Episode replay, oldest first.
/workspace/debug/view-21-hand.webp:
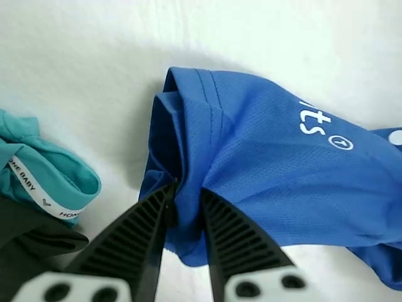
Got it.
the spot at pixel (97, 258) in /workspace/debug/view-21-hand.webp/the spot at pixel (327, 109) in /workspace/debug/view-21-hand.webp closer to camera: The spot at pixel (97, 258) in /workspace/debug/view-21-hand.webp.
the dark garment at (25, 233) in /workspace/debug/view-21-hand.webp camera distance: 173mm.
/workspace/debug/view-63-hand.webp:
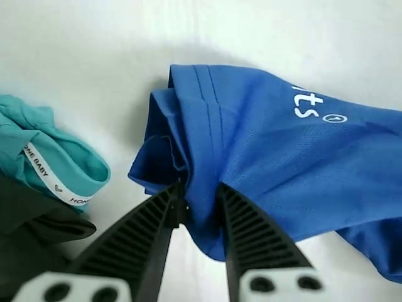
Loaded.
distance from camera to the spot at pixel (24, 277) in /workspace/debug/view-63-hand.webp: 182mm.
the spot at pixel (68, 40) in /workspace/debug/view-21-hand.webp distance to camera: 149mm.
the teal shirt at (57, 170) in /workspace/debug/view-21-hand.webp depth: 161mm.
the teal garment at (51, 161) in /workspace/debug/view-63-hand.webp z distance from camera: 169mm.
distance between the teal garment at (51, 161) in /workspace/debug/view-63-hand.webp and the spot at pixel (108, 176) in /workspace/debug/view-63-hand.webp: 34mm.
